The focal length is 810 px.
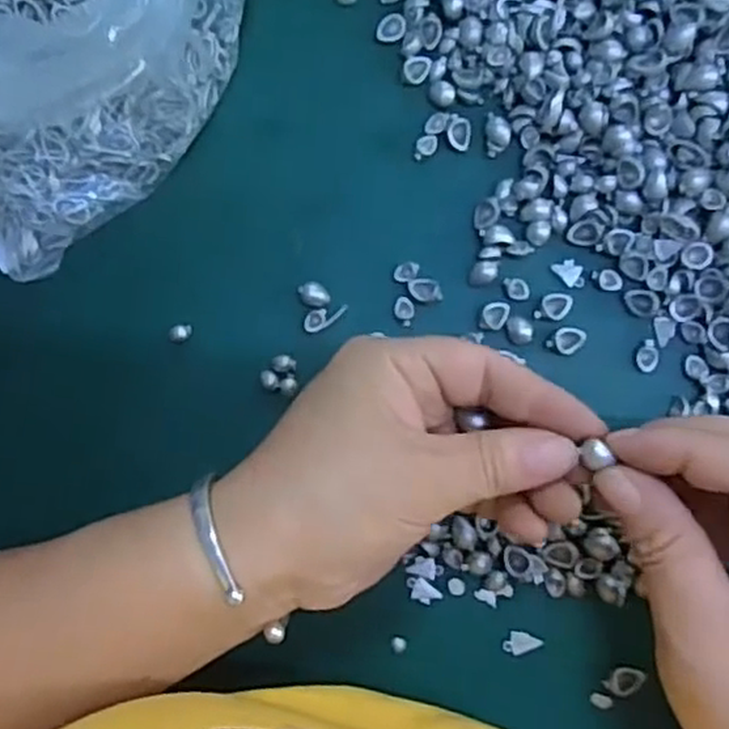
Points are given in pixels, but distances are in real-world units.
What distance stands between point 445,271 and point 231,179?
9.7 cm

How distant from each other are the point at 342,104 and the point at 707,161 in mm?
142

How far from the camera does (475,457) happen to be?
0.246 metres

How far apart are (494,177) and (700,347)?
0.336ft

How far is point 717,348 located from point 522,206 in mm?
90

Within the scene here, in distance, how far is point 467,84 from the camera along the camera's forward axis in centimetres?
32.3

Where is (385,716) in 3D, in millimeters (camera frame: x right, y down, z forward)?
(7, 121, 283)

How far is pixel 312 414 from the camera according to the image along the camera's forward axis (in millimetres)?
247

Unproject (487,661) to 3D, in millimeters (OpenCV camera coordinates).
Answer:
(46, 113, 314)

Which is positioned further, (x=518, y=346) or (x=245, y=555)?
(x=518, y=346)

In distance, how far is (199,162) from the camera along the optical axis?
0.331 m

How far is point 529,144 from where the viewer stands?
12.66 inches

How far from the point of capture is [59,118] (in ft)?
1.025

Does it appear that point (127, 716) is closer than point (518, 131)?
Yes

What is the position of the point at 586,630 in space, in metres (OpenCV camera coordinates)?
(0.083, 0.099, 0.311)

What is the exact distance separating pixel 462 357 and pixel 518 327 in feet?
0.227

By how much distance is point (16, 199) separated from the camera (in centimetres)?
31.8

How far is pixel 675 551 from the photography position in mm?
241

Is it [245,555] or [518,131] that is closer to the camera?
[245,555]

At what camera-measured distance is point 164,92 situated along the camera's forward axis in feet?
1.042

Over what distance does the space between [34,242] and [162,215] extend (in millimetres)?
55
